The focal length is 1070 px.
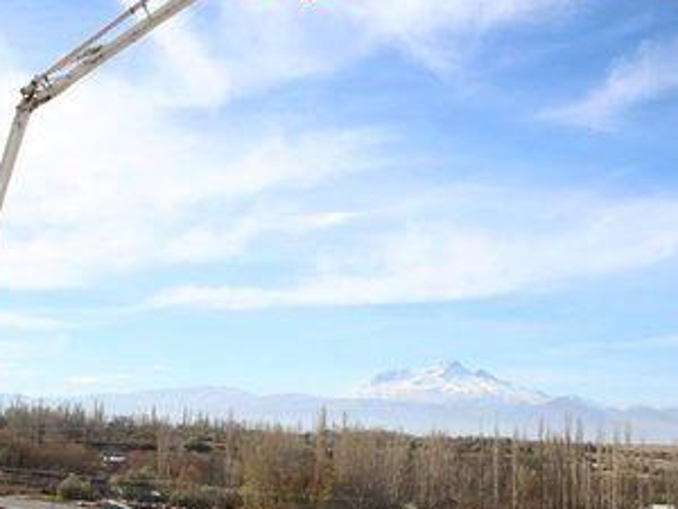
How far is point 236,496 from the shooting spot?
2507 inches

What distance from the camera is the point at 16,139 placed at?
14380 mm

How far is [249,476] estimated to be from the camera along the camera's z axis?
5758cm

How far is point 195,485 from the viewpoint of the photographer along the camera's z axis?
6984 centimetres

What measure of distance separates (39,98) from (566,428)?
61.2 meters

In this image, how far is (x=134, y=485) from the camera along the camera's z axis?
223ft

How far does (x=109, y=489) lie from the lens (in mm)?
65411

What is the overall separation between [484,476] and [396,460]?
5.85 m

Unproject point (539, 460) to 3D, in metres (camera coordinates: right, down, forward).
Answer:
(13.20, 13.59, 69.96)

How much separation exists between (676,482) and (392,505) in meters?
24.5

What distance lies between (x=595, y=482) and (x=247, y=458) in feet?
74.0

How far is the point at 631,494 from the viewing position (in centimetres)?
7228

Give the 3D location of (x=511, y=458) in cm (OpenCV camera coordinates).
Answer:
(1145, 1348, 7021)

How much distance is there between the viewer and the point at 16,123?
14.4 meters

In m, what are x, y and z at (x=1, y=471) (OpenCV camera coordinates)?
(-24.20, 15.56, 75.77)

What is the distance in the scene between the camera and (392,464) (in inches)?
2625
